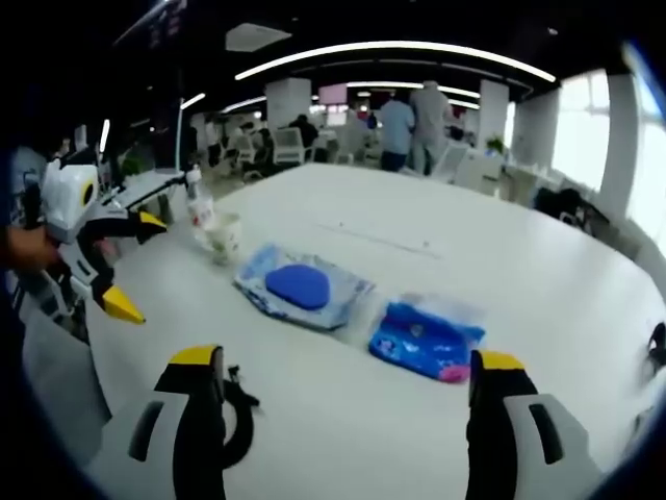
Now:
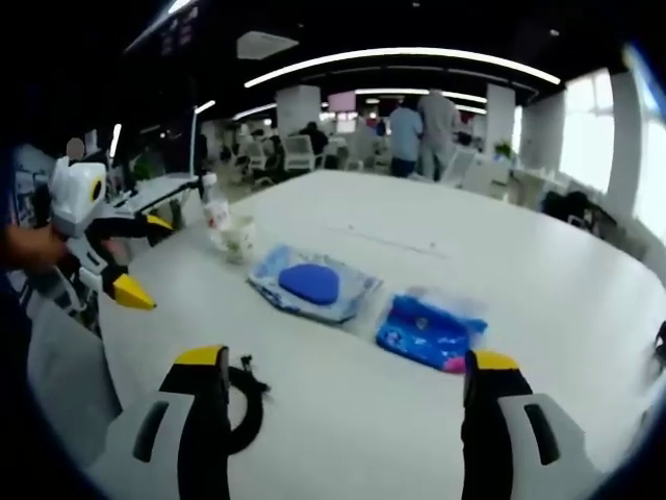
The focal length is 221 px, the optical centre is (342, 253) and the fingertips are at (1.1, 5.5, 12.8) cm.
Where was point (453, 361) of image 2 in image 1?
[449, 370]
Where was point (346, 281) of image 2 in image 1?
[336, 284]
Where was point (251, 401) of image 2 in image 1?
[240, 415]
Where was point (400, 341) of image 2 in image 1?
[393, 349]
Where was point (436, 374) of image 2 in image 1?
[432, 383]
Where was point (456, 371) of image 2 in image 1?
[452, 380]
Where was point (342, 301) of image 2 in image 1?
[333, 306]
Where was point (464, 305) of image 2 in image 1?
[461, 312]
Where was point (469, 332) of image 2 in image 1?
[466, 340]
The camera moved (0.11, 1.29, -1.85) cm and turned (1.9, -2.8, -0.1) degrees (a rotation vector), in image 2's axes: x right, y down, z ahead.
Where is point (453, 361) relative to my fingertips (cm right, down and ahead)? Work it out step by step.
Match in image 1: (449, 370)
Lens distortion: too large to triangulate
Depth ~ 21.5 cm
Right of the camera ~ 13.1 cm
Down from the camera ~ 12.8 cm
Offset = (right, down, depth) - fingertips = (13.1, 12.8, 21.5) - (1.1, 5.5, 12.8) = (12.0, 7.3, 8.7) cm
Between the fingers? no
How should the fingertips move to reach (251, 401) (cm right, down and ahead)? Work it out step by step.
Match in image 1: (240, 415)
Lens distortion: too large to triangulate
Depth ~ 18.5 cm
Right of the camera ~ -9.9 cm
Down from the camera ~ 16.0 cm
Offset = (right, down, depth) - fingertips = (-9.9, 16.0, 18.5) - (1.1, 5.5, 12.8) = (-11.0, 10.5, 5.7) cm
Between the fingers? no
